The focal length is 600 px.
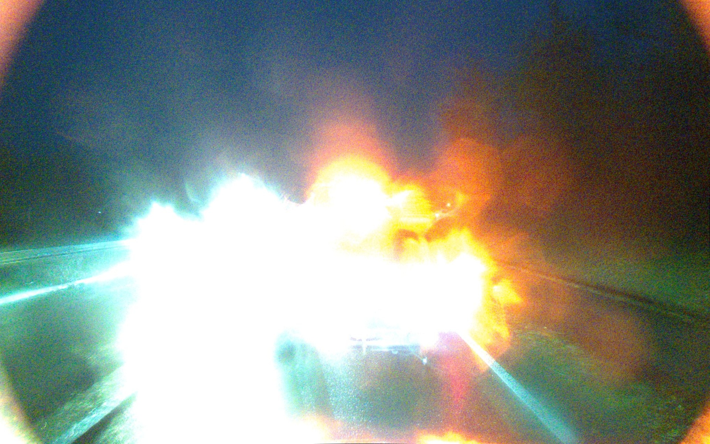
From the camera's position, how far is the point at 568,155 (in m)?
23.5

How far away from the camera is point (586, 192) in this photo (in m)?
22.8

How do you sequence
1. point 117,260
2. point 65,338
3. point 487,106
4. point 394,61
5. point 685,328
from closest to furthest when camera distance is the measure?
point 394,61, point 65,338, point 685,328, point 117,260, point 487,106

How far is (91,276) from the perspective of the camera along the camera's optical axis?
1360 cm

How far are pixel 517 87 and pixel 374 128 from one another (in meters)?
21.9

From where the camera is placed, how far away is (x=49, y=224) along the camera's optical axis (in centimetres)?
3206

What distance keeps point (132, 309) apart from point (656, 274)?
11.4m

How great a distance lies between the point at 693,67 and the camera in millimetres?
14359

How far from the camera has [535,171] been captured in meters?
27.7

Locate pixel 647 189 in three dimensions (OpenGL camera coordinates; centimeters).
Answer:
(836, 79, -1740)

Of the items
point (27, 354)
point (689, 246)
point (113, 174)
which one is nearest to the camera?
point (27, 354)

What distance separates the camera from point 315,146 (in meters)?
5.20

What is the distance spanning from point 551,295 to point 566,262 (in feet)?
26.7

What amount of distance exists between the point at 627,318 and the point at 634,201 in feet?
32.4

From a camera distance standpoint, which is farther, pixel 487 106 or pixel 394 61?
pixel 487 106

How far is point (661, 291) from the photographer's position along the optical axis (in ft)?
41.4

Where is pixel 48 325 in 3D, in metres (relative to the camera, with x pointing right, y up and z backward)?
(-4.12, -1.35, -7.87)

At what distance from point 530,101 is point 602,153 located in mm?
5330

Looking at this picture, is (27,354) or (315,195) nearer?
(315,195)

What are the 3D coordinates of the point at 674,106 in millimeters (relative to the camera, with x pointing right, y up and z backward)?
(8351, 2856, -15909)

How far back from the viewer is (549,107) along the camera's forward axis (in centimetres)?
2401

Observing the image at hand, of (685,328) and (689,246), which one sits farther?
(689,246)

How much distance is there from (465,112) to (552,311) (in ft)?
94.8
